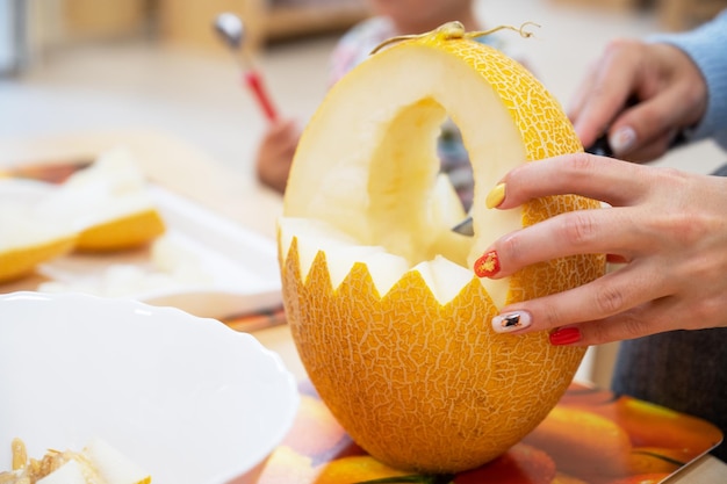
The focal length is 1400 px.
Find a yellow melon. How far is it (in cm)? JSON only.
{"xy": [414, 264], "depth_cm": 76.4}
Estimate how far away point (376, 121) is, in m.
0.729
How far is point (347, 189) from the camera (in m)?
0.744
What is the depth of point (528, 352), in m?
0.696
